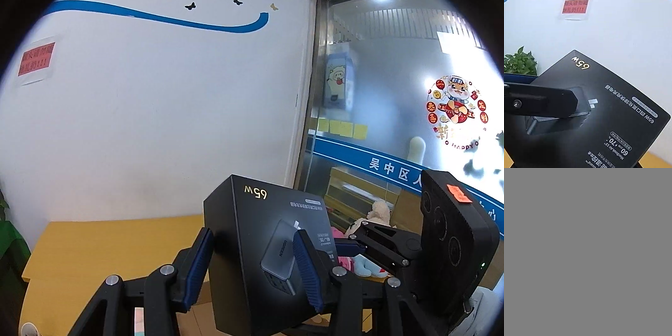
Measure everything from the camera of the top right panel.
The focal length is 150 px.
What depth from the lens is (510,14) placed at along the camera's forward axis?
1.601 m

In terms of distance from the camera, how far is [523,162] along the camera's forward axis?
8.8cm

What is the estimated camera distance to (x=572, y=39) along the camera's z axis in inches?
42.74

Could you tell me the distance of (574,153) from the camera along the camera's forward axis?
90 millimetres

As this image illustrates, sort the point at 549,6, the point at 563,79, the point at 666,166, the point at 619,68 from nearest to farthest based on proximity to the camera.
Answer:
the point at 563,79, the point at 666,166, the point at 619,68, the point at 549,6

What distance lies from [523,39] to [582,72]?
1530 millimetres

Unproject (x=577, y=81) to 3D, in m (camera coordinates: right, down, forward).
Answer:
(-0.009, -0.002, 0.123)

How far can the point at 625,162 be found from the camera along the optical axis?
0.082 meters

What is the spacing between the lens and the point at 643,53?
2.639 feet

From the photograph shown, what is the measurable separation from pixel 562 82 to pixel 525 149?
0.196 feet

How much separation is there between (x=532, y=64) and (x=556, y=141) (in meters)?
1.254

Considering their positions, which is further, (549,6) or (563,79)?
(549,6)

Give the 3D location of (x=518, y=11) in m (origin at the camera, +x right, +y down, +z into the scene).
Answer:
(-0.744, -0.871, 1.498)

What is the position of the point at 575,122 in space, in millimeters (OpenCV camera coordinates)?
(-8, 26, 101)

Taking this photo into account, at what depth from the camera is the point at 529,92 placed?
0.081m

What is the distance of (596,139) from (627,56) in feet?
2.704

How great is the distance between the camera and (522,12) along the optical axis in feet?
4.748

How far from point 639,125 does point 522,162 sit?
84mm

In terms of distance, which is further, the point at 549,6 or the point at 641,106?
the point at 549,6

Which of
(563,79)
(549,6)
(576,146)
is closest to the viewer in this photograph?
(576,146)

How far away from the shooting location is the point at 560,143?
0.309ft

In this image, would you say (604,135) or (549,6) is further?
(549,6)

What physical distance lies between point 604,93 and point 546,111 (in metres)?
0.045
